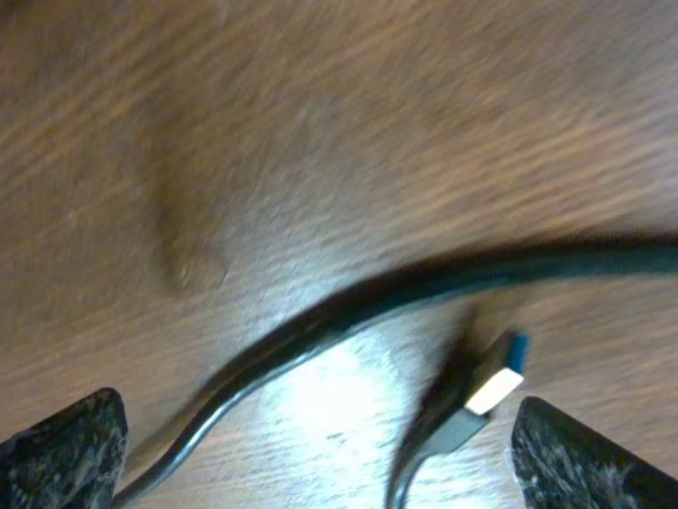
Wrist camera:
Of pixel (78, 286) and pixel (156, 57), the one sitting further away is pixel (78, 286).
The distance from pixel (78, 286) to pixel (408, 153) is 8.7 cm.
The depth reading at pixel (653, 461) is 10.7 cm.
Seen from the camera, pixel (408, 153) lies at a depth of 8.1 cm.
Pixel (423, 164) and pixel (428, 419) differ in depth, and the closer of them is pixel (423, 164).
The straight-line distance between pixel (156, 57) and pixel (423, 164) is 5.1 cm.
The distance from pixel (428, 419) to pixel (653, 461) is 5.2 cm.
